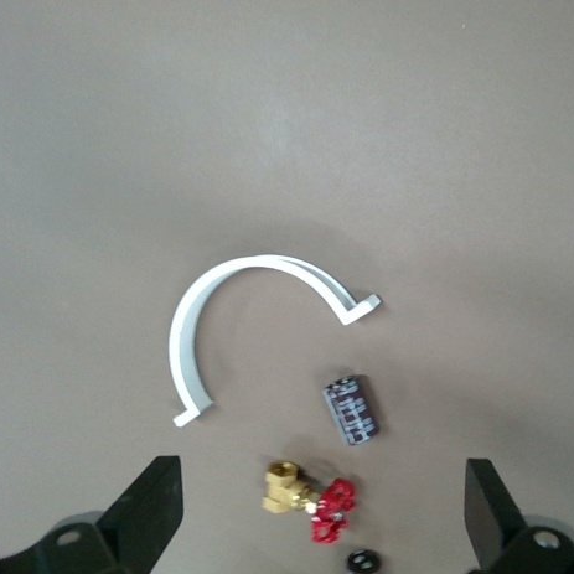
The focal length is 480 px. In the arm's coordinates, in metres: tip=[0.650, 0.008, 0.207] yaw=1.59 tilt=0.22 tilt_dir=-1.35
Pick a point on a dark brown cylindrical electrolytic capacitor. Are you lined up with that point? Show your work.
Dark brown cylindrical electrolytic capacitor: at (365, 563)
Going straight down, the gripper lands at: (398, 346)
Gap right in the image ~ -0.027 m
Gap up in the image ~ -0.182 m
Image right, in the arm's axes = (cos(yaw), sin(yaw)) = (cos(1.59), sin(1.59)) = (-0.019, 1.000)
Image up, in the arm's axes = (-sin(yaw), cos(yaw)) = (-1.000, -0.019)
Move = gap right * image right + gap up * image up = -0.027 * (-0.019, 1.000) + (-0.182) * (-1.000, -0.019) = (0.183, -0.024) m
Target = tip + move = (0.650, 0.008) + (0.183, -0.024) = (0.833, -0.016) m
Distance to move = sqrt(0.183**2 + (-0.024)**2) = 0.185 m
Lined up (within 0.02 m)? 0.185 >= 0.02, so no
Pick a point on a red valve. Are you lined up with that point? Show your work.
Red valve: at (337, 501)
Going straight down, the gripper lands at: (398, 346)
Gap right in the image ~ -0.044 m
Gap up in the image ~ -0.116 m
Image right, in the arm's axes = (cos(yaw), sin(yaw)) = (cos(1.59), sin(1.59)) = (-0.019, 1.000)
Image up, in the arm's axes = (-sin(yaw), cos(yaw)) = (-1.000, -0.019)
Move = gap right * image right + gap up * image up = -0.044 * (-0.019, 1.000) + (-0.116) * (-1.000, -0.019) = (0.117, -0.042) m
Target = tip + move = (0.650, 0.008) + (0.117, -0.042) = (0.767, -0.034) m
Distance to move = sqrt(0.117**2 + (-0.042)**2) = 0.124 m
Lined up (within 0.02 m)? 0.124 >= 0.02, so no
